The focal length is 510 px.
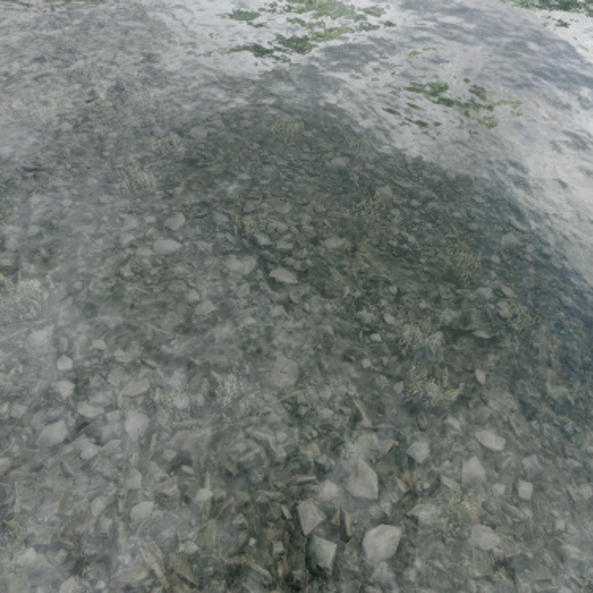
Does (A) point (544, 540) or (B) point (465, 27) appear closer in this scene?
(A) point (544, 540)

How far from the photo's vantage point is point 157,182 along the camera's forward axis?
5.84 meters

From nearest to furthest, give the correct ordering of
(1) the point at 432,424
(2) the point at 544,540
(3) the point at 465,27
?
(2) the point at 544,540 < (1) the point at 432,424 < (3) the point at 465,27

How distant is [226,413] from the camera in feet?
13.3

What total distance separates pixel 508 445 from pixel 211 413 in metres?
2.36

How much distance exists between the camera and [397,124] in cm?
725

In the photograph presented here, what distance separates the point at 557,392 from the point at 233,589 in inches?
120

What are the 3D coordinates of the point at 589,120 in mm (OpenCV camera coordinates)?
(4810, -2884, 7808)

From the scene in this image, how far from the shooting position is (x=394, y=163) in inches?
257

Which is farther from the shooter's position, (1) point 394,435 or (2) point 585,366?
(2) point 585,366

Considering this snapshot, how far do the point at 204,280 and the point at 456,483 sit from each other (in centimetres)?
281

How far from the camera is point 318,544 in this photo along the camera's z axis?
3.43 meters

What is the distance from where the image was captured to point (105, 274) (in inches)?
191

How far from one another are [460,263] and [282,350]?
7.19 ft

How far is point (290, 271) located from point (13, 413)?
101 inches

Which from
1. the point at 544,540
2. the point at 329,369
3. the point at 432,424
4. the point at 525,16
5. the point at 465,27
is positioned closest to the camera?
the point at 544,540

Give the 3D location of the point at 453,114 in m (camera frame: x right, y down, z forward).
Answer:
(2.47, -2.86, 7.60)

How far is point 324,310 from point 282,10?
787 centimetres

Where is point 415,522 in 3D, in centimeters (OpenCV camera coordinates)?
(84, 157, 360)

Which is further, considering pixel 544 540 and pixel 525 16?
pixel 525 16

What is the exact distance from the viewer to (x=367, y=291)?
16.4 ft

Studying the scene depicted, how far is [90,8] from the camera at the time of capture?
8.86 m

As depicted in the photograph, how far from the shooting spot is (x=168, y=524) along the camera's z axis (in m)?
3.50
